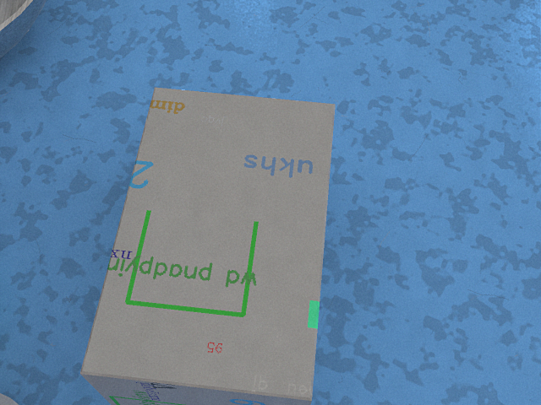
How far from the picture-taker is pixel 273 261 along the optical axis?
0.240 metres

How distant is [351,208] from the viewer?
0.324 meters

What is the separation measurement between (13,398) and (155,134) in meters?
0.131

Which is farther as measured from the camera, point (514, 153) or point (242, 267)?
point (514, 153)

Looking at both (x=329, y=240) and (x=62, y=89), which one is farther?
(x=62, y=89)

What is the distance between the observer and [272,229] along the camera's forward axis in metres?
0.246

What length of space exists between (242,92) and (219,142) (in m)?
0.101

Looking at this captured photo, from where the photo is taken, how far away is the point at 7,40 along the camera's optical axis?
32.7 centimetres

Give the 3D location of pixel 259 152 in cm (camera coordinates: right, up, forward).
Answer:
(-0.5, 2.1, 26.4)

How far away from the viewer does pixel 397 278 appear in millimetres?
305

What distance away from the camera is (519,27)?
386 millimetres

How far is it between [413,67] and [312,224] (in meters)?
0.166

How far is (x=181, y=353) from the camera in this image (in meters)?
0.222

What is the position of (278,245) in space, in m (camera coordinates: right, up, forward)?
(0.003, -0.016, 0.243)

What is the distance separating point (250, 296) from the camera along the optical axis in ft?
0.763

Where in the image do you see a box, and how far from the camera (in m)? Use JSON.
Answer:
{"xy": [217, 256], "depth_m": 0.240}

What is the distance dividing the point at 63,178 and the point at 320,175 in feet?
0.486
